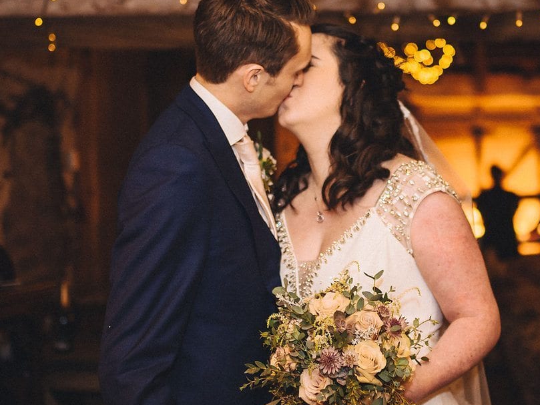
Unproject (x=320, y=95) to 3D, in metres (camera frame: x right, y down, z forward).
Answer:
(0.13, -0.27, 2.30)

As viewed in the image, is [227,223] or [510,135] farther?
[510,135]

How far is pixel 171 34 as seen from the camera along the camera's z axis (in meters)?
4.73

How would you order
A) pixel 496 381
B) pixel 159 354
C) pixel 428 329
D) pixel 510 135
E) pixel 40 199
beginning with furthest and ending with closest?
pixel 510 135 > pixel 496 381 > pixel 40 199 > pixel 428 329 > pixel 159 354

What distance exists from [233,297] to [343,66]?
2.44 ft

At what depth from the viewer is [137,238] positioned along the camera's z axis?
5.70ft

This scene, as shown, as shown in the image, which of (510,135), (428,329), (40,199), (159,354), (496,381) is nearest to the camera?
(159,354)

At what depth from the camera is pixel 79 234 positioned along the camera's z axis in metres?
7.21

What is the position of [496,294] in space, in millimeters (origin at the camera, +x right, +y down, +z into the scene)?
(1634, 664, 6353)

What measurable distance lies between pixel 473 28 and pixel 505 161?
662cm

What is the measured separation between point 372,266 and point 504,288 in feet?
13.8

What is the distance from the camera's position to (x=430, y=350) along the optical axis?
204cm

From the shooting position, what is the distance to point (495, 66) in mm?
10405

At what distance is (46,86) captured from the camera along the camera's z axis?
6411mm

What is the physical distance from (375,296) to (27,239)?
15.1ft

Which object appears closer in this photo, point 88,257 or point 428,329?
point 428,329

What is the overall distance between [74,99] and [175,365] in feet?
17.7

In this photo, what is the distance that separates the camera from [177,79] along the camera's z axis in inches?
380

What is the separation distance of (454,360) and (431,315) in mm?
212

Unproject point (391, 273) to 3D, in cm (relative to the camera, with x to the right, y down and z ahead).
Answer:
(29, 17, 216)

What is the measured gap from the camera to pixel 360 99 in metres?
2.30

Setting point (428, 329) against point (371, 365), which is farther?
point (428, 329)

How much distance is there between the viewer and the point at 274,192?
2.50 meters
